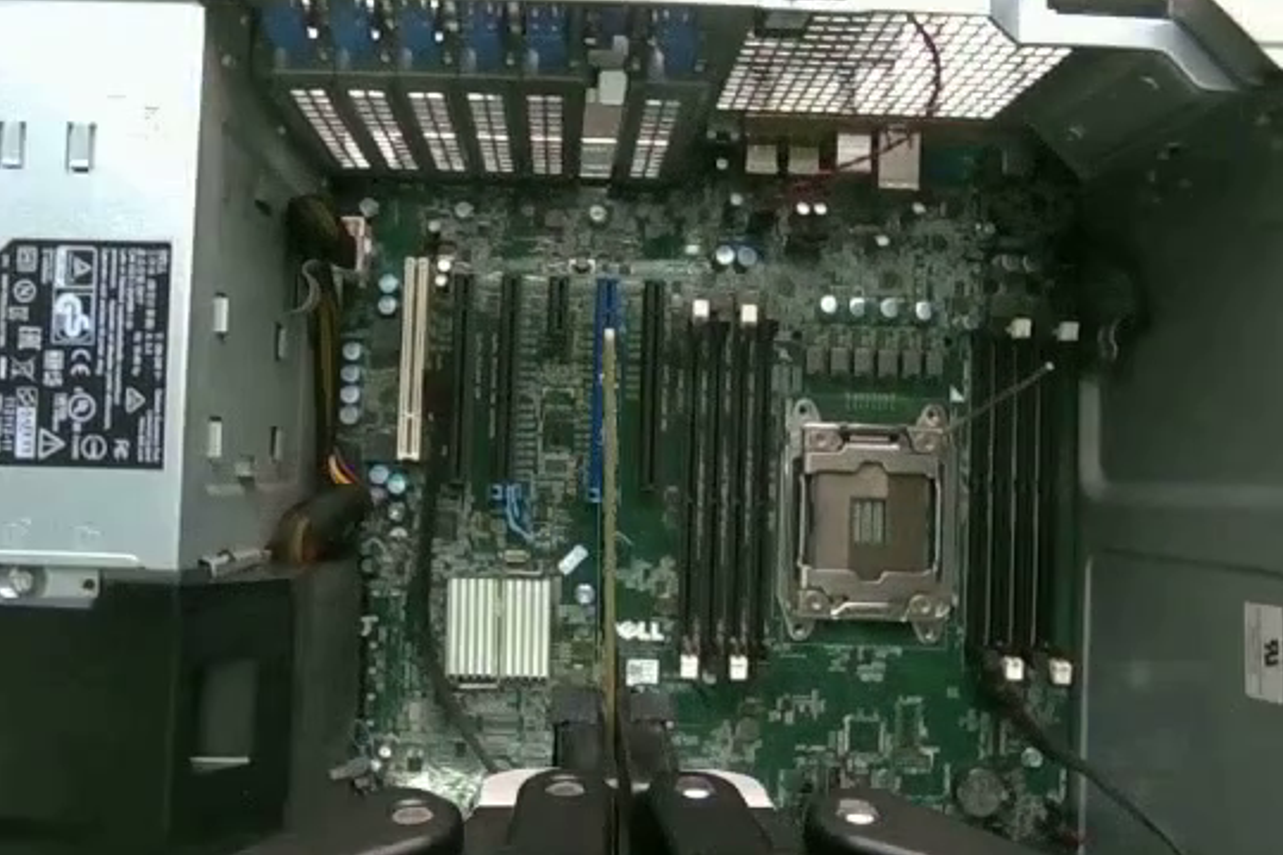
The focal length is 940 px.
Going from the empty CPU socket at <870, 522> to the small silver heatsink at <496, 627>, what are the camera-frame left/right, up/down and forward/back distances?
160 millimeters left, 44 millimeters down, 6 millimeters back
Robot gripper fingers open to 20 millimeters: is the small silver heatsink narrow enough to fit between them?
no
